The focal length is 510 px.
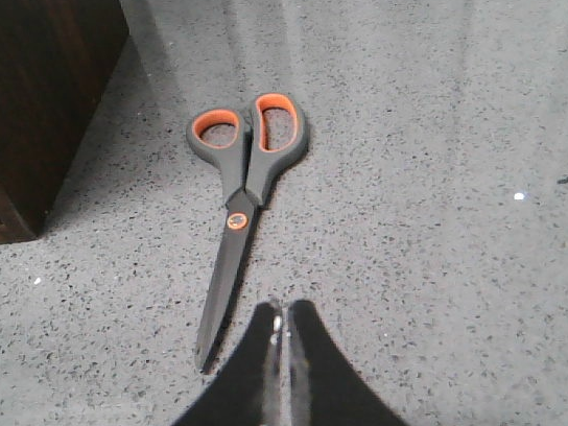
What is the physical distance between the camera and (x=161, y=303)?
25.0 centimetres

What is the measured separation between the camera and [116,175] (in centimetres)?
32.4

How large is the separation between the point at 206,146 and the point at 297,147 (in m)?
0.057

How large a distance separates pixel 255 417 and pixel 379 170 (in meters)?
0.238

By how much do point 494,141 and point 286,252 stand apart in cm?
14.2

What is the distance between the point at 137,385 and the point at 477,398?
0.453ft

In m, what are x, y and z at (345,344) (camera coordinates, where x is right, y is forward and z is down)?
(0.026, 0.221, 0.056)

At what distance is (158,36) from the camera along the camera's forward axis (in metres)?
0.463

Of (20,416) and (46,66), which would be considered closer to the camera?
(20,416)

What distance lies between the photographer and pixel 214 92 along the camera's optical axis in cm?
38.2

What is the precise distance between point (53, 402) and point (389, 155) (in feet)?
0.704

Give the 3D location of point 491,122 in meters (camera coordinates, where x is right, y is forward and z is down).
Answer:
(0.127, 0.314, -0.055)

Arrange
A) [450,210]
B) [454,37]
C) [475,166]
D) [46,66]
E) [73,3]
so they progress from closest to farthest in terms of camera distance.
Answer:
[450,210]
[475,166]
[46,66]
[73,3]
[454,37]

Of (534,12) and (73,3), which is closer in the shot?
(73,3)

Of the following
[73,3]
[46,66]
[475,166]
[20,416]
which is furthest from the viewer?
[73,3]

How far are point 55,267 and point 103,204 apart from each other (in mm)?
49

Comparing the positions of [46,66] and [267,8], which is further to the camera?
[267,8]

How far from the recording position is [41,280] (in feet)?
0.887

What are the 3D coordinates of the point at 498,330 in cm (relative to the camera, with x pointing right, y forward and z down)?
(9.0, 21.7, 4.9)

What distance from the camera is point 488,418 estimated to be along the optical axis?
0.193 meters

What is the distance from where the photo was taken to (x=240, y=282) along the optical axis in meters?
0.252

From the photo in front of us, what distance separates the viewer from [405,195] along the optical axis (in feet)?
0.915

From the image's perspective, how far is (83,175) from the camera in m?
0.328
